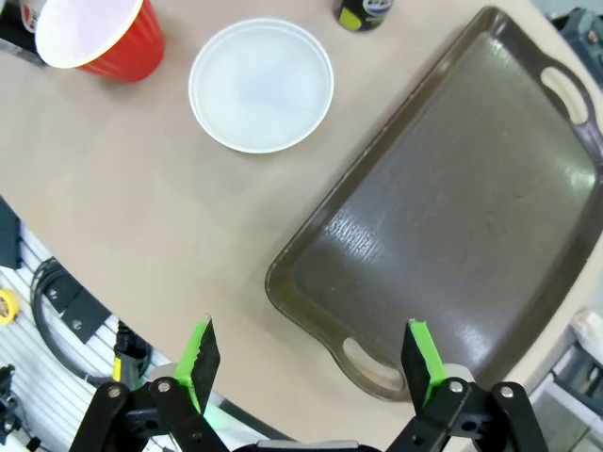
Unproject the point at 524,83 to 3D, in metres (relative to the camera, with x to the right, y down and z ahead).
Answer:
(0.242, -0.167, 0.300)

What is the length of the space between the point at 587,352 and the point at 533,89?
1.790 m

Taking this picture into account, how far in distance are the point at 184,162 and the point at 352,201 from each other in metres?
0.159

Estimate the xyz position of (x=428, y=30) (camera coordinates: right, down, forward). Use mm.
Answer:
(124, -207, 291)

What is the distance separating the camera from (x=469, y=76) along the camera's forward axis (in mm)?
296

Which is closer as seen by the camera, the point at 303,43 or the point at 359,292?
the point at 303,43

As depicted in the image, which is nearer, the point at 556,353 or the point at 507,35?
the point at 507,35

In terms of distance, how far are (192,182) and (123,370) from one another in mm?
318

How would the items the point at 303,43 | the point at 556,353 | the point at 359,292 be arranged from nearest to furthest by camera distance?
the point at 303,43 < the point at 359,292 < the point at 556,353

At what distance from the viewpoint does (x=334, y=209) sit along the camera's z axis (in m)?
0.302

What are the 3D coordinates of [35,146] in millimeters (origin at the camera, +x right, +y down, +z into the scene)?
(-299, -96, 284)

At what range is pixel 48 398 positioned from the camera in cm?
46.6

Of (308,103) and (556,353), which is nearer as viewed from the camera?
(308,103)

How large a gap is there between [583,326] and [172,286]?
160.0 cm

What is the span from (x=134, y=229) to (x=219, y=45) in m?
0.186

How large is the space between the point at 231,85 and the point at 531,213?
336 mm

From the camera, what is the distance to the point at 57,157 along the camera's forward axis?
11.34 inches

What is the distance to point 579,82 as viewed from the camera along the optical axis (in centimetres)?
28.0

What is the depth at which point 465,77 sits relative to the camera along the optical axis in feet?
0.970

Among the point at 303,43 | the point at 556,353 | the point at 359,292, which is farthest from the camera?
the point at 556,353

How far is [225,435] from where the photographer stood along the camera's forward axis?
0.466 metres

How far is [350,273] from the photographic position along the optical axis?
0.314 metres

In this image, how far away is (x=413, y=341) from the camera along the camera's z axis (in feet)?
0.389
